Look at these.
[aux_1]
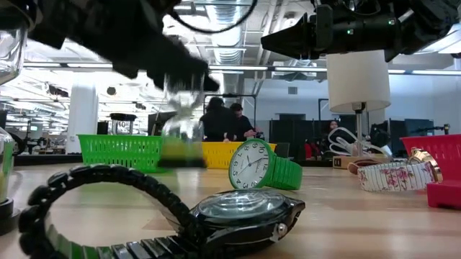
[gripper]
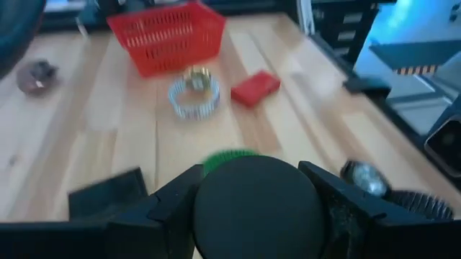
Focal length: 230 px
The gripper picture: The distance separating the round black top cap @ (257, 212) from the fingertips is 3.6 centimetres.
